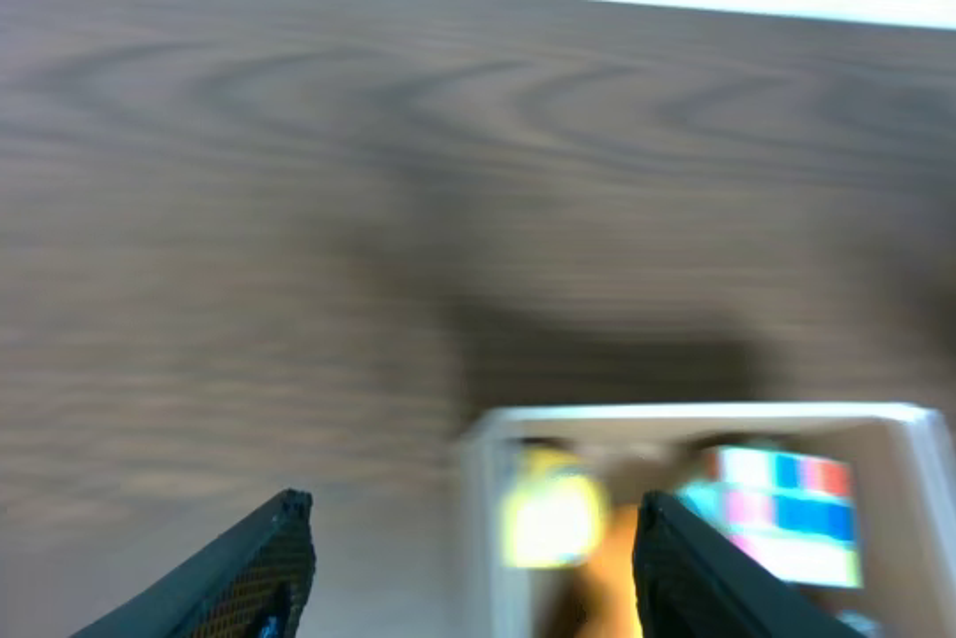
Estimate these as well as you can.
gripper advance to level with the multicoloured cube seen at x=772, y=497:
12.8 cm
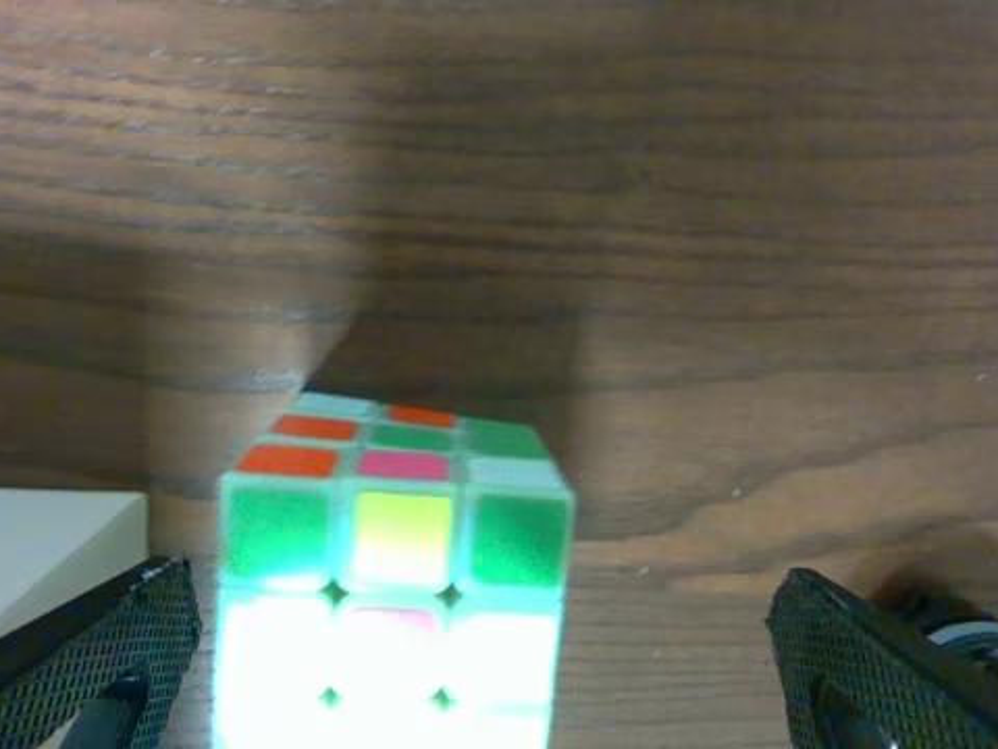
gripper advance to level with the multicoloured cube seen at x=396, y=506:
1.5 cm
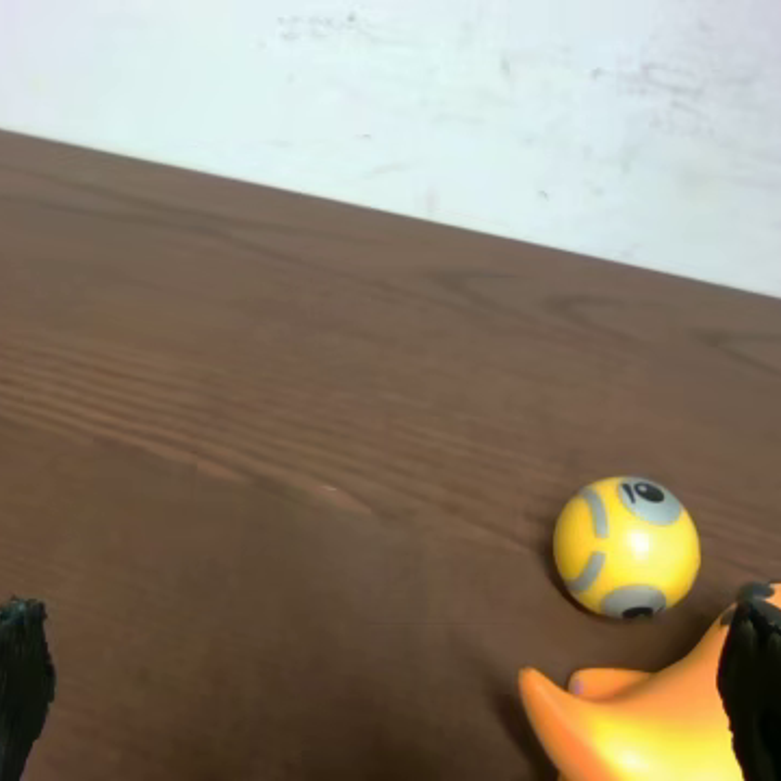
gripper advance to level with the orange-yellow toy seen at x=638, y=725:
6.9 cm
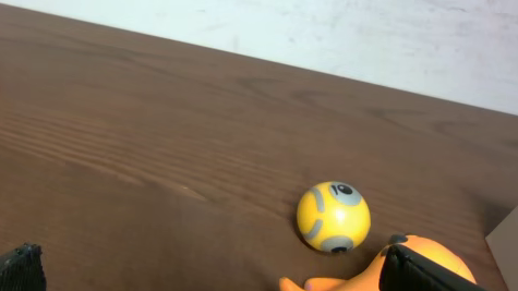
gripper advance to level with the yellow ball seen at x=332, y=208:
15.2 cm
